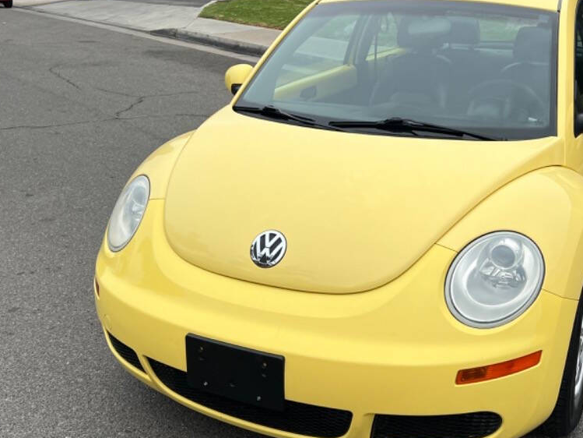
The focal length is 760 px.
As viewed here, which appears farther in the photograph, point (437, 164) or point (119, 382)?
point (119, 382)

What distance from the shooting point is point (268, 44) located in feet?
42.4

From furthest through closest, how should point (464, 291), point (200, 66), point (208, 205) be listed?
1. point (200, 66)
2. point (208, 205)
3. point (464, 291)

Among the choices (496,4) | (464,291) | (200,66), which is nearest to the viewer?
(464,291)

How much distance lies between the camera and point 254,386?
7.85ft

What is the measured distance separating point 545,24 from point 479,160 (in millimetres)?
987

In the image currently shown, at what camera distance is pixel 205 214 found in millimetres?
2743

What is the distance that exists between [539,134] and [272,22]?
13.8m

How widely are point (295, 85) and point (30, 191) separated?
9.63 feet

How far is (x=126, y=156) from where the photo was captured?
658 cm

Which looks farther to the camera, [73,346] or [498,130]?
[73,346]

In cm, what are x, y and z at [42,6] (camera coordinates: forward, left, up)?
(2514, 822, 702)

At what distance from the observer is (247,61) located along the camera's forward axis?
1233 centimetres

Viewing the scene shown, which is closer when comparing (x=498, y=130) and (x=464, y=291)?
(x=464, y=291)

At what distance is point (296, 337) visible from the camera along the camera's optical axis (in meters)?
2.33

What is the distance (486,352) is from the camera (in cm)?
224

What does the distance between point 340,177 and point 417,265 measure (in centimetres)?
49

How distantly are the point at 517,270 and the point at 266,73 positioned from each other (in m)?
1.78

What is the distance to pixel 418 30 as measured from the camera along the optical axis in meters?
3.50

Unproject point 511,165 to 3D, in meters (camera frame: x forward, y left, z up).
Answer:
(2.71, -0.80, 0.19)

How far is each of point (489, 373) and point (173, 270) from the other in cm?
110

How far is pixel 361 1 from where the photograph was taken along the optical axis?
12.4ft

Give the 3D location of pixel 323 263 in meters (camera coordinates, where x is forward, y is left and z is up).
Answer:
(2.44, -0.10, -0.14)
